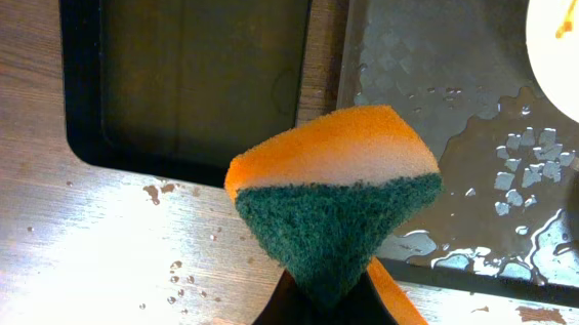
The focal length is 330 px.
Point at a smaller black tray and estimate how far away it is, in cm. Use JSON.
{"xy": [184, 58], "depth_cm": 28.6}
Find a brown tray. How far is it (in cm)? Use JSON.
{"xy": [430, 58], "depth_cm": 27.1}
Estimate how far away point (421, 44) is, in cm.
26.9
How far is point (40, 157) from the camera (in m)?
0.323
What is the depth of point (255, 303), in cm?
34.3
